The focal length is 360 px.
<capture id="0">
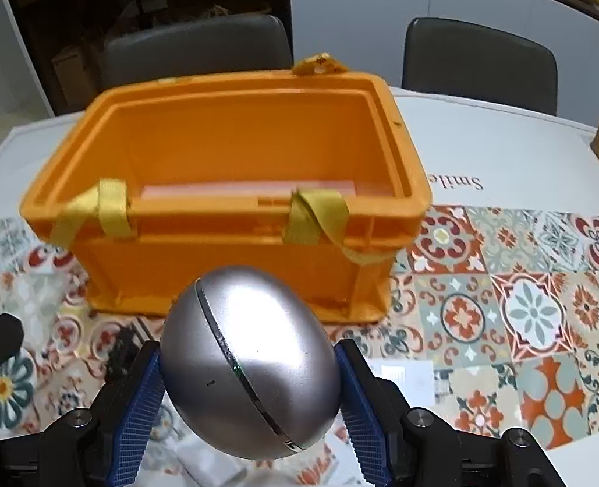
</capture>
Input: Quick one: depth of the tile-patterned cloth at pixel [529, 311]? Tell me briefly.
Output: About 321 mm from the camera.
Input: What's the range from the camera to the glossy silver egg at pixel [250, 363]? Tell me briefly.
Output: 91 mm.
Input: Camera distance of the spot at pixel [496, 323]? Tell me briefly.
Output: 314 mm or so.
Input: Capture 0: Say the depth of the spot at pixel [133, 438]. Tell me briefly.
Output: That's 73 mm.
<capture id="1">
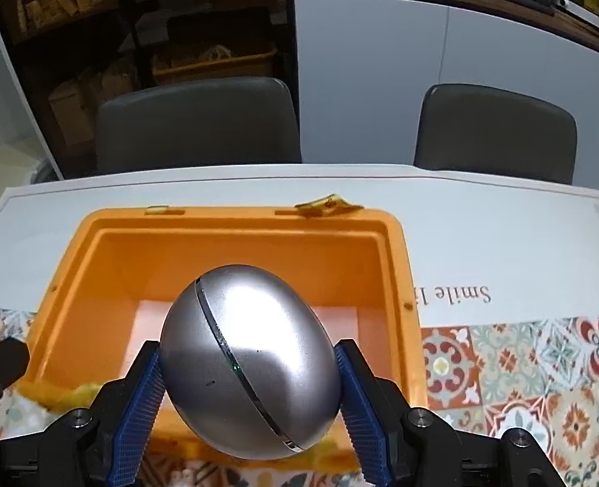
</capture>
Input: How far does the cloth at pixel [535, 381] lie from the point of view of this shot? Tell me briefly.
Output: About 339 mm from the camera.
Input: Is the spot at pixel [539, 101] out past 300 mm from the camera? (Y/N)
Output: Y
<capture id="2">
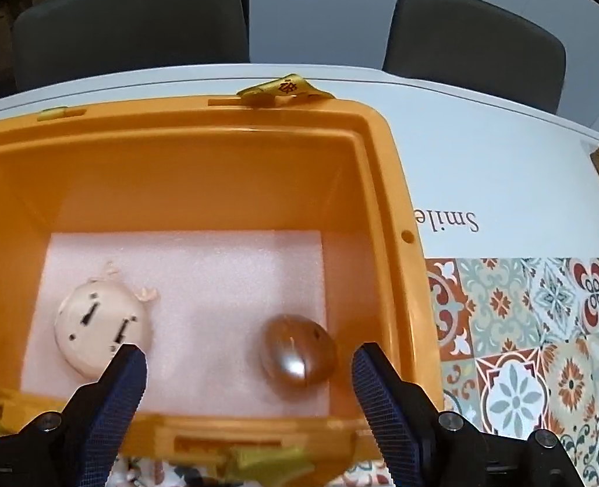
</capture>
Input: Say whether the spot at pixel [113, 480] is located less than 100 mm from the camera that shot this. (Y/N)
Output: N
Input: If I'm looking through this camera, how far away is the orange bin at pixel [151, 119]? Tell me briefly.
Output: Maybe 195 mm.
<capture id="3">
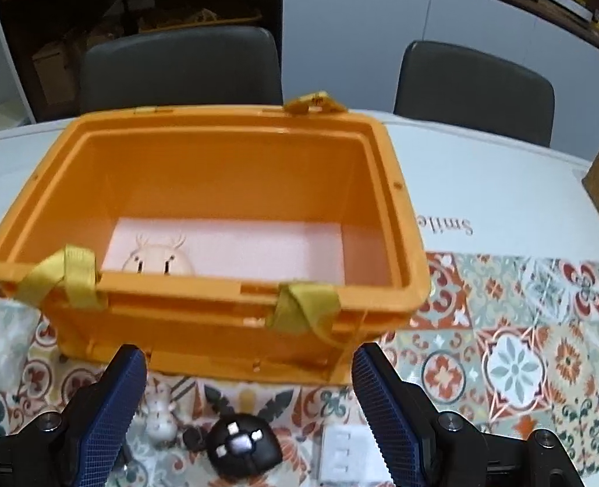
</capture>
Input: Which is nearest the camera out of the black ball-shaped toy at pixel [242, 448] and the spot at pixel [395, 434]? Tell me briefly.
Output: It's the spot at pixel [395, 434].
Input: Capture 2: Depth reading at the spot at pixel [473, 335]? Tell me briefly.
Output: Approximately 302 mm.
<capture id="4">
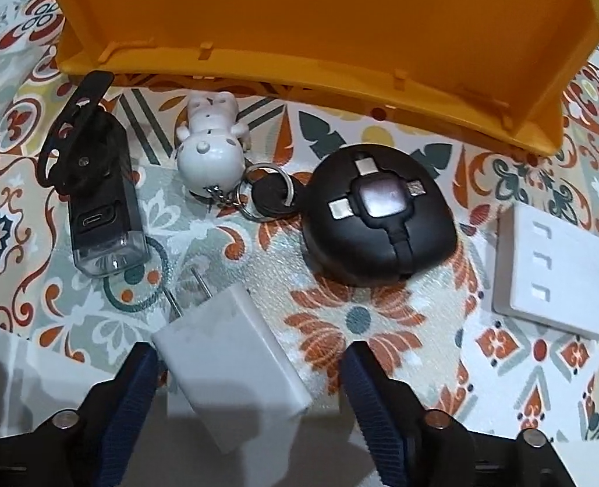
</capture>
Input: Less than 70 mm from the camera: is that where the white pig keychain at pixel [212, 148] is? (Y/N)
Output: N
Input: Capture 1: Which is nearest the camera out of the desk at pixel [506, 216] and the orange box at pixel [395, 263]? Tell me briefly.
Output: The orange box, it seems.
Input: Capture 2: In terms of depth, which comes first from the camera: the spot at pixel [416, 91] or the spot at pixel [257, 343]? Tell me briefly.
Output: The spot at pixel [257, 343], I think.
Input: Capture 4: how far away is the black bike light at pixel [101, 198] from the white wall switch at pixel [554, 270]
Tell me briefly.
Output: Around 191 mm.
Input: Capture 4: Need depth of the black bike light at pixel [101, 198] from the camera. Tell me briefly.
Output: Approximately 123 mm.
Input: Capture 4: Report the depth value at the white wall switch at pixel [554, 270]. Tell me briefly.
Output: I'd estimate 128 mm.
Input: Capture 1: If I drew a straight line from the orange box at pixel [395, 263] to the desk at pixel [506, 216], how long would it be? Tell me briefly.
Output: Straight line: 367 mm.
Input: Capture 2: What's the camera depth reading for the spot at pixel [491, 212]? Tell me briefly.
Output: Approximately 377 mm.
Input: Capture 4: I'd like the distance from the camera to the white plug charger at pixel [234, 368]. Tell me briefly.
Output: Roughly 104 mm.
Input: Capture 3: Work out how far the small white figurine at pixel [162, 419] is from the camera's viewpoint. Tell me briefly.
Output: 238 mm.
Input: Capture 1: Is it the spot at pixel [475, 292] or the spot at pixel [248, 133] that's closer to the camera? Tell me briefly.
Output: The spot at pixel [475, 292], by the look of it.
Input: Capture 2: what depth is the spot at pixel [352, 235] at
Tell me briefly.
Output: The depth is 221 mm.
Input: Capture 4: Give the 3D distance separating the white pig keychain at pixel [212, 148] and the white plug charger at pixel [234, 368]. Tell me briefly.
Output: Best guess: 76 mm.
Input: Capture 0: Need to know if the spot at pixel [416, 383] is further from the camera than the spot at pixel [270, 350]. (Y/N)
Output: Y
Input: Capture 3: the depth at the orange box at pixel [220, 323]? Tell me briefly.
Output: Approximately 202 mm.
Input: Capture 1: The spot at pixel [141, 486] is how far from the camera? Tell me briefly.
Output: The depth is 263 mm.
